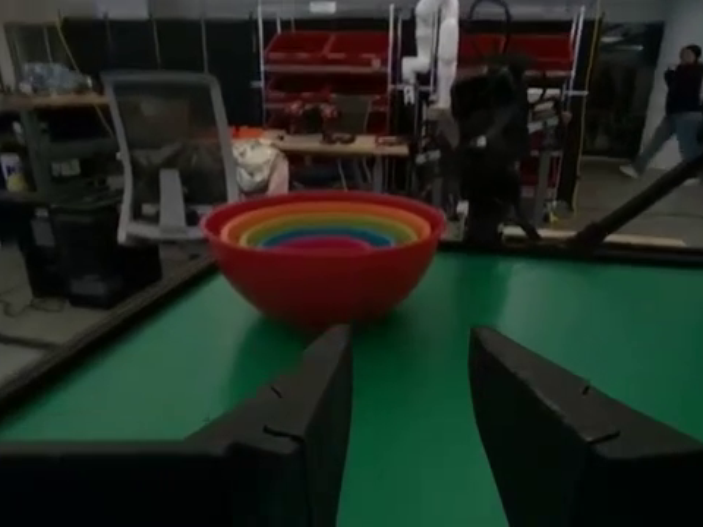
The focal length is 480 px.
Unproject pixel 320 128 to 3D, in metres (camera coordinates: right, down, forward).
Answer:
(-0.199, -0.874, 3.086)

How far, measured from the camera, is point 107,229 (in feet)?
7.638

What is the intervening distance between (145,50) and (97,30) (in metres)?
0.483

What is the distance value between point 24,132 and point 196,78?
6.153 feet

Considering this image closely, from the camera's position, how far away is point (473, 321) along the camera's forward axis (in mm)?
504

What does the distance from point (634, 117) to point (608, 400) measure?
539.6 cm

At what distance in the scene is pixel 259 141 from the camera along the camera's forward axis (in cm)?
218.0

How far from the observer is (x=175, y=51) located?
400.7cm

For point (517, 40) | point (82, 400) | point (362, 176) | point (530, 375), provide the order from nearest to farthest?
point (530, 375) → point (82, 400) → point (362, 176) → point (517, 40)

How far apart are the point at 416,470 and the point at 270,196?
0.388 metres

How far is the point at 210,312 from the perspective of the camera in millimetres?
535

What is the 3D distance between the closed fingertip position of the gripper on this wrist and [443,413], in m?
0.273

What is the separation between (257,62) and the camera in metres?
3.762

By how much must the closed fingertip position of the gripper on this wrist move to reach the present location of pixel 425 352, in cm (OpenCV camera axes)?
(5.4, 6.4, 33.7)

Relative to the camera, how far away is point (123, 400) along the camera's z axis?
1.258ft

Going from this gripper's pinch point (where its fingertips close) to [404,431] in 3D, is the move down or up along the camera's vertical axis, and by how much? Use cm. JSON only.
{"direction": "down", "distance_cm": 10.2}

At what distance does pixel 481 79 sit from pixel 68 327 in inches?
90.99

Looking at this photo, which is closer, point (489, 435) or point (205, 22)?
point (489, 435)

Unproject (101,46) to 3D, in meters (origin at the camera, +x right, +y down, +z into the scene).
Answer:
(-2.144, -1.872, 4.186)

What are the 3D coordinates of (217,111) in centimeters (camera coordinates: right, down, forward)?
(-52.5, -59.7, 190.1)

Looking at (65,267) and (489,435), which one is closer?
(489,435)

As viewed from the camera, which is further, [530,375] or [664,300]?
[664,300]

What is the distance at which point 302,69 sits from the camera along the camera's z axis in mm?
3597

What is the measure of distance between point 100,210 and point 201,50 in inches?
87.77

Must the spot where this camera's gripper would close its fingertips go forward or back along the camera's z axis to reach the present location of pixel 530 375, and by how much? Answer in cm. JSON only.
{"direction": "back", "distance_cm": 3.2}

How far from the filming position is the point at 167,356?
1.465ft

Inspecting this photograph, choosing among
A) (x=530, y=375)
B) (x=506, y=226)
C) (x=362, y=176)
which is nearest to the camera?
(x=530, y=375)
